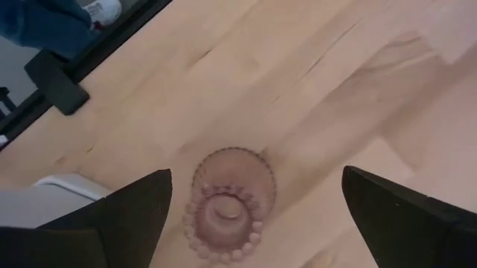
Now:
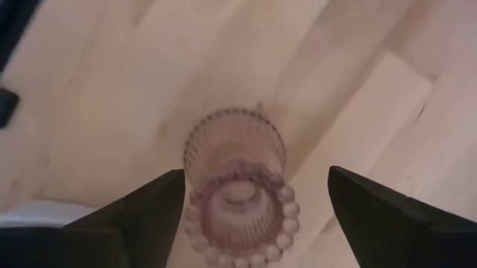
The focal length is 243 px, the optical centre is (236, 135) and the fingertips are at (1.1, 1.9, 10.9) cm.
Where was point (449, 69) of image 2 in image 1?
[428, 163]
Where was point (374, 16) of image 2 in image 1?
[372, 105]
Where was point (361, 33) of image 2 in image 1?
[359, 116]
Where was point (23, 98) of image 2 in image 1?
[92, 98]
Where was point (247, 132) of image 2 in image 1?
[247, 167]
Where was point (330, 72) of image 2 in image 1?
[328, 139]
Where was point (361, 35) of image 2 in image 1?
[359, 117]
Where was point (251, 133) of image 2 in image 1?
[251, 169]
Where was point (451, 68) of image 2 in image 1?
[430, 163]
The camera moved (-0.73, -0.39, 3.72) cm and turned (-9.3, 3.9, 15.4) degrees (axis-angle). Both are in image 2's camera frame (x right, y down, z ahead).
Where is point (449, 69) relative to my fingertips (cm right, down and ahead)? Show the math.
In image 1: (428, 163)
Lens distortion: small
Corrected for the turn = (428, 163) rotated by (9.3, -3.9, -15.4) degrees = (400, 76)
Parallax in x = 400 - 449 = -49 px
Pixels from centre = 400 - 236 = 164 px
Depth = (focal length · move right - pixels from centre · move ahead) / parallax = (243 · (-0.73) - 164 · 3.72) / (-49) = (-177.39 - 610.08) / (-49) = -787.47 / (-49) = 16.1 cm
Right of the camera ≈ 14.3 cm
Down from the camera ≈ -4.4 cm
From the fingertips = (right, down, depth) - fingertips = (14.3, -4.4, 16.1) - (1.1, 1.9, 10.9) = (13.2, -6.3, 5.2) cm
Would the fingertips close on that exact spot? no
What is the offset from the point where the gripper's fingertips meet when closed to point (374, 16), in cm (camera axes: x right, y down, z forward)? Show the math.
In image 1: (372, 105)
Lens distortion: small
Corrected for the turn = (372, 105) rotated by (9.3, -3.9, -15.4) degrees = (339, 32)
Parallax in x = 339 - 374 = -35 px
Pixels from centre = 339 - 236 = 103 px
Depth = (focal length · move right - pixels from centre · move ahead) / parallax = (243 · (-0.73) - 103 · 3.72) / (-35) = (-177.39 - 383.16) / (-35) = -560.55 / (-35) = 16.0 cm
Right of the camera = (x - centre x) · depth / focal length = (374 - 236) · 16.0 / 243 = 9.1 cm
Down from the camera = (y - centre y) · depth / focal length = (16 - 135) · 16.0 / 243 = -7.8 cm
From the fingertips = (right, down, depth) - fingertips = (9.1, -7.8, 16.0) - (1.1, 1.9, 10.9) = (8.0, -9.7, 5.1) cm
Would the fingertips close on that exact spot? no
